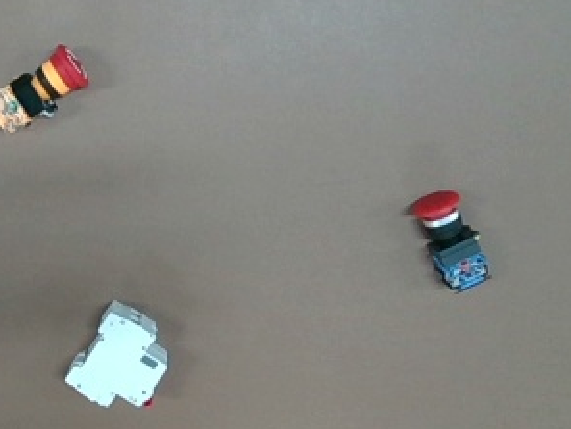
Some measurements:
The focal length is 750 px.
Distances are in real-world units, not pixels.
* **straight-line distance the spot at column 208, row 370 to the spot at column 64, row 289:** 14.5cm
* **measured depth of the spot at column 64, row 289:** 61.9cm
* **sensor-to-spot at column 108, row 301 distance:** 62.7cm
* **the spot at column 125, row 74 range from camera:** 59.4cm
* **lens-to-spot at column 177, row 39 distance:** 59.5cm
